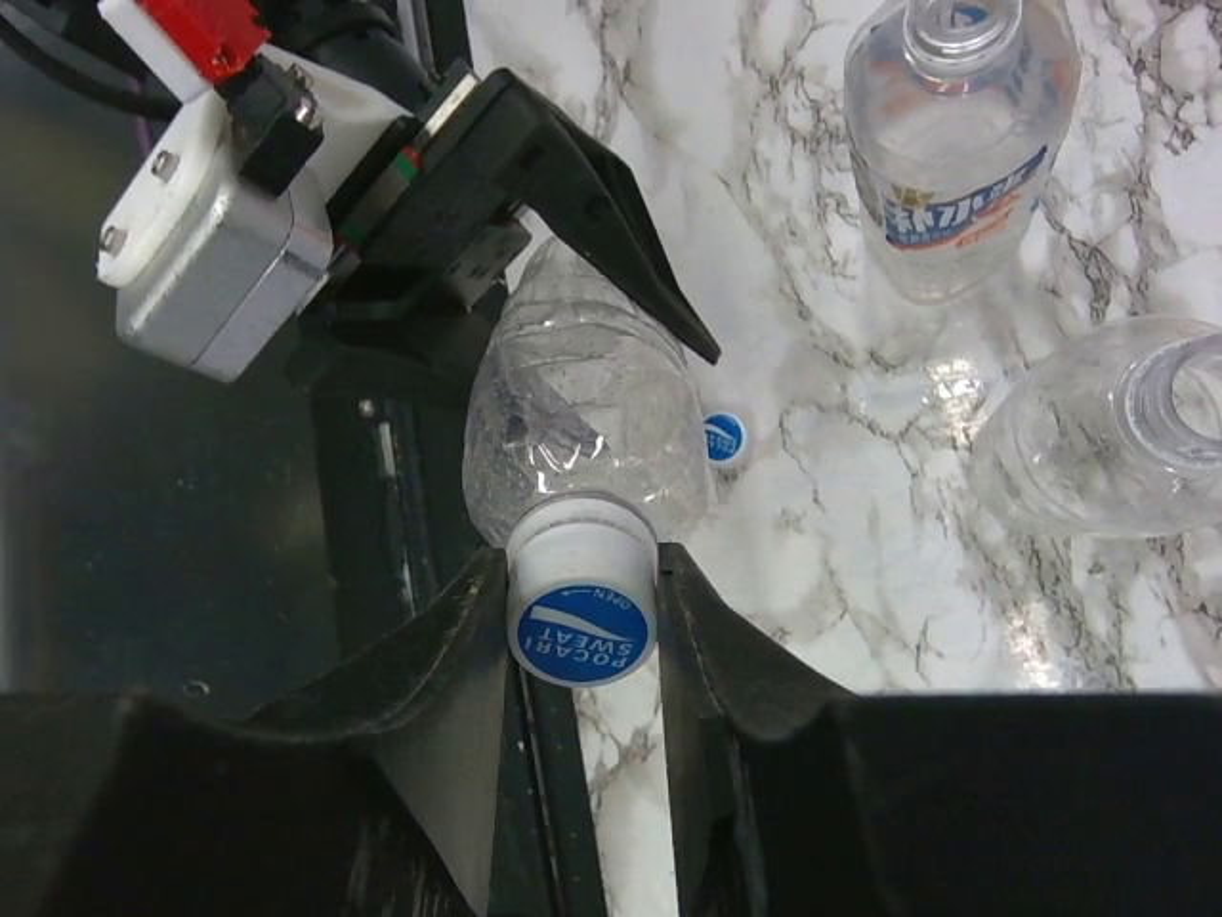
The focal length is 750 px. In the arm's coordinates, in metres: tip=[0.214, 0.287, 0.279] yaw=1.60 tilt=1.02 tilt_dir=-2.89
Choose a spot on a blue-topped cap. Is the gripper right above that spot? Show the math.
Blue-topped cap: at (583, 635)
Where the gripper would land: (779, 551)
Offset right in the picture ≈ 0.007 m (measured parallel to the ground, though from here the point appears left of the landing spot)
Offset up in the picture ≈ -0.013 m
Picture right, in the arm's axes = (cos(yaw), sin(yaw)) = (cos(1.60), sin(1.60)) = (-0.029, 1.000)
Picture up, in the arm's axes = (-sin(yaw), cos(yaw)) = (-1.000, -0.029)
Move = offset right × picture right + offset up × picture up = 0.007 × (-0.029, 1.000) + (-0.013) × (-1.000, -0.029) = (0.013, 0.007) m
Target = tip + move = (0.214, 0.287) + (0.013, 0.007) = (0.227, 0.294) m
Length of the move = √(0.013² + 0.007²) = 0.015 m
Lined up (within 0.02 m)? 0.015 < 0.02, so yes
